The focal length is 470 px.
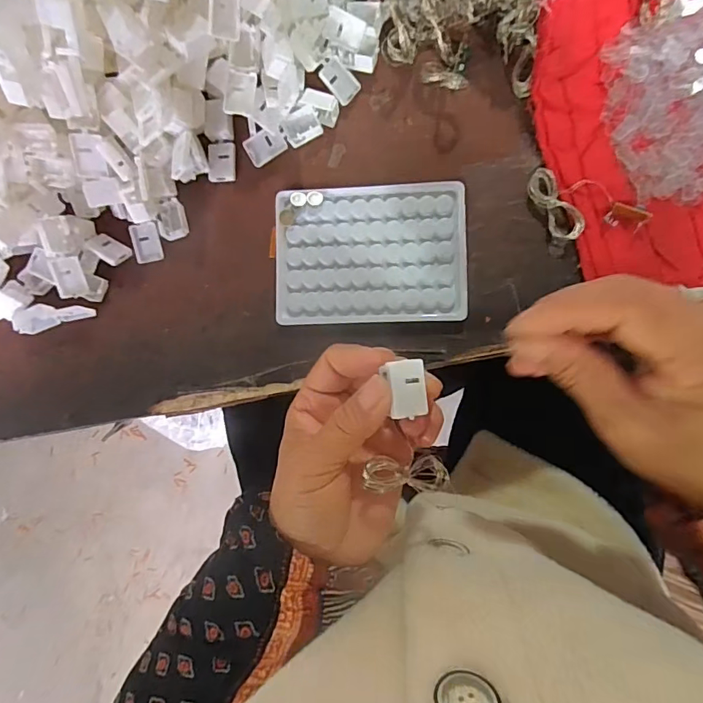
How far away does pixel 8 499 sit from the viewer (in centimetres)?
110.9

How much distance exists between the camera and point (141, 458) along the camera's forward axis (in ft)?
3.572

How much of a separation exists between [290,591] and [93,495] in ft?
3.421

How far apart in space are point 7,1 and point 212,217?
151mm

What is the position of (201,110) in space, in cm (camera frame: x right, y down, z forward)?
(-10.0, -16.2, 31.9)

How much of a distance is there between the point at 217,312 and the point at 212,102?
14.6 cm

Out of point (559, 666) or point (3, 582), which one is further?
point (3, 582)

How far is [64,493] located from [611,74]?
1.252 m

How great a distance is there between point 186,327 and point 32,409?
133mm

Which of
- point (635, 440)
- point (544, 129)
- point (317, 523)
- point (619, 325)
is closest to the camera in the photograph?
point (619, 325)

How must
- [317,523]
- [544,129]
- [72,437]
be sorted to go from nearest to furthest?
[317,523], [544,129], [72,437]

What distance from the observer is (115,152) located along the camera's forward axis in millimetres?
313

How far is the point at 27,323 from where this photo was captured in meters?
0.350

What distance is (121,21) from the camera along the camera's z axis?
0.262m

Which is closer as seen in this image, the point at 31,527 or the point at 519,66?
the point at 519,66

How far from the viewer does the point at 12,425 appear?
35.7 cm

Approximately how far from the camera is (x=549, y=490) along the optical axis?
0.412 meters

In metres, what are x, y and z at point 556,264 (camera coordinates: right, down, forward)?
(0.138, -0.058, 0.319)

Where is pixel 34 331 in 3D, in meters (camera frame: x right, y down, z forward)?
(-0.237, -0.015, 0.354)

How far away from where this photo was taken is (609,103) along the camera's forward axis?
31.4 centimetres

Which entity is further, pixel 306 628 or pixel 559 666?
pixel 306 628

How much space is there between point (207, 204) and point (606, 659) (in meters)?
0.347

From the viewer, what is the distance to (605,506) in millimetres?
388
